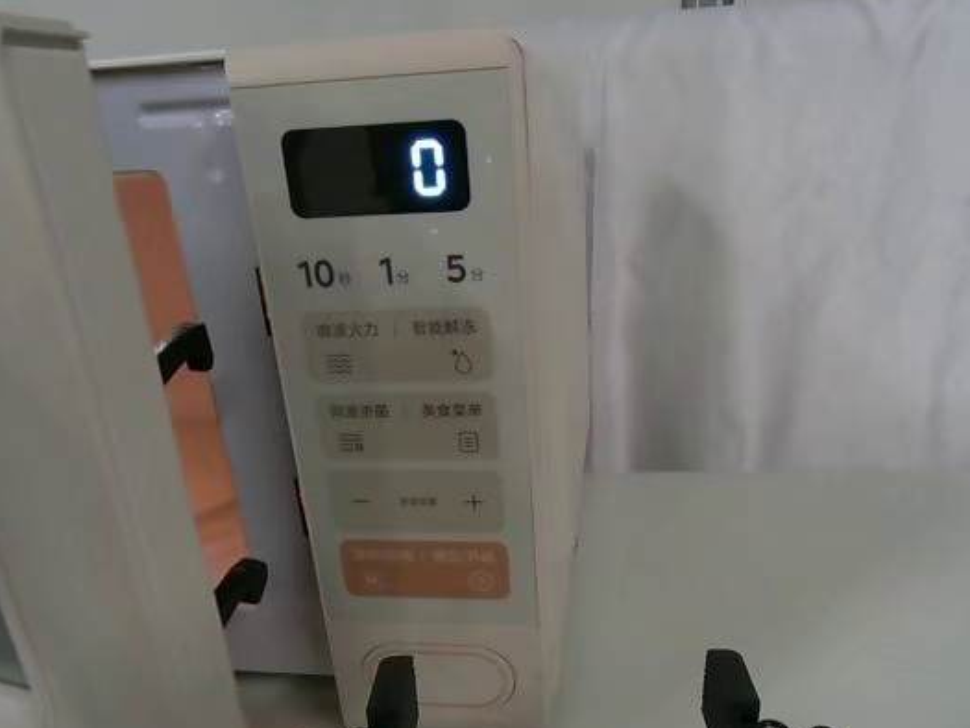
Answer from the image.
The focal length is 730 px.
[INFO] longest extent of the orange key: 59 millimeters
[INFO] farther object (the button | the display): the button
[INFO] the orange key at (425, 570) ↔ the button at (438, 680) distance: 49 millimeters
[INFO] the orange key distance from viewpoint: 252 millimeters
